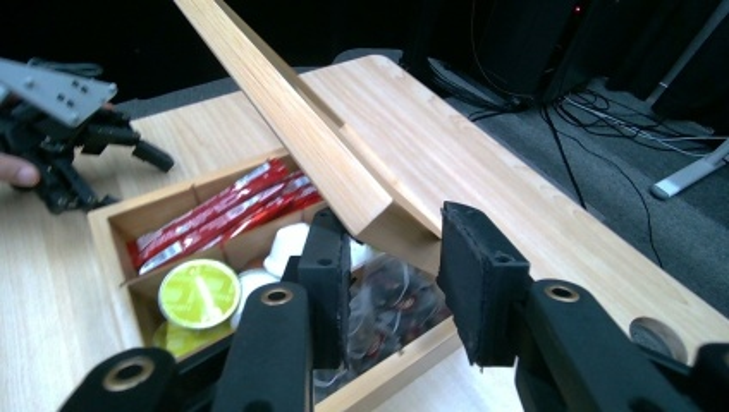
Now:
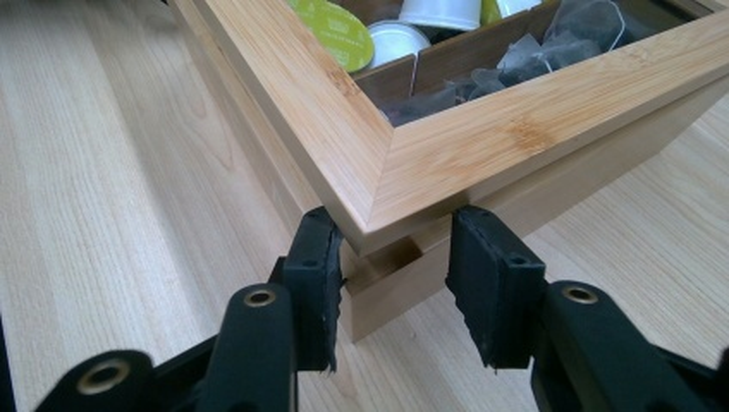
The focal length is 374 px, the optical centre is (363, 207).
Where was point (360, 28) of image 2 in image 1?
[231, 280]
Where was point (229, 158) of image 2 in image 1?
hidden
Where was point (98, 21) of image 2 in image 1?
[53, 225]
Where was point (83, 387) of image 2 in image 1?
on the gripper
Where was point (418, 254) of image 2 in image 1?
out of view
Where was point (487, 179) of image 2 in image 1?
out of view
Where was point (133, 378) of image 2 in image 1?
on the gripper
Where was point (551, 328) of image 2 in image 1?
on the gripper
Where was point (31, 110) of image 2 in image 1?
out of view
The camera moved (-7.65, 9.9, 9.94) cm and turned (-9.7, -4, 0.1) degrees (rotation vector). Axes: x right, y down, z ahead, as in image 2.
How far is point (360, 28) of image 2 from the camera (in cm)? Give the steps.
Same point in image 1: (231, 280)
Lens distortion: small
With the camera's turn undone = (231, 280) rotated by (9.7, 4, -0.1) degrees = (262, 215)
Parallax in y = 215 - 28 = 187 px
Pixels from centre = 215 - 207 = 8 px
Depth = (focal length × move down - pixels from centre × move ahead) / parallax = (374 × 9.9 - 8 × 9.94) / 187 = (3702.6 - 79.52) / 187 = 3623.08 / 187 = 19.4 cm
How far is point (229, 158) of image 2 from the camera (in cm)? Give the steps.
Same point in image 1: hidden, so can't triangulate
Estimated depth ≈ 22.3 cm
